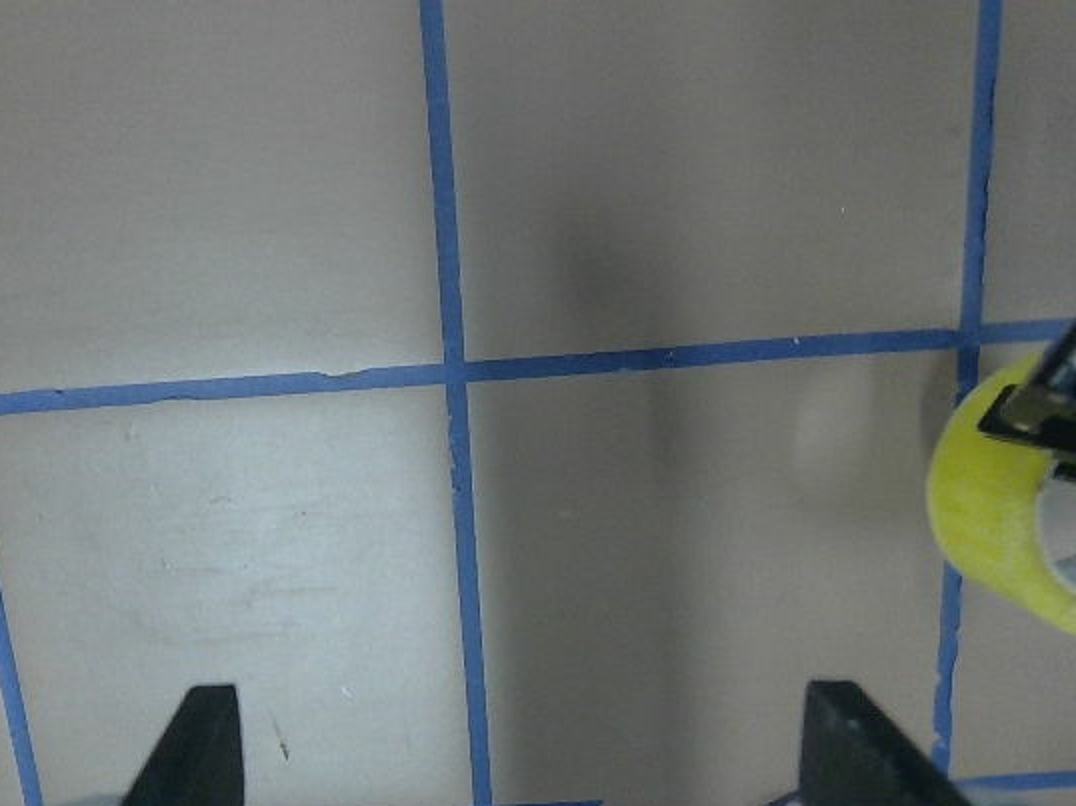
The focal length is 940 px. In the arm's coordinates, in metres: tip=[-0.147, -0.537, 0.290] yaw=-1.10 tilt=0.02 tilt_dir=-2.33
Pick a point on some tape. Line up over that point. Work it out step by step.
Tape: at (985, 485)
Spot straight below the gripper: (486, 420)
Error right in the image ≈ 0.186 m
Error up in the image ≈ -0.013 m
Image right, in the arm's axes = (cos(yaw), sin(yaw)) = (cos(-1.10), sin(-1.10)) = (0.454, -0.891)
Image up, in the arm's axes = (-sin(yaw), cos(yaw)) = (0.891, 0.454)
Move = error right × image right + error up × image up = 0.186 × (0.454, -0.891) + (-0.013) × (0.891, 0.454) = (0.073, -0.172) m
Goal = tip + move = (-0.147, -0.537) + (0.073, -0.172) = (-0.074, -0.709) m
Length of the move = √(0.073² + (-0.172)²) = 0.187 m
Lined up before the move (within 0.02 m)? 0.187 ≥ 0.02, so no
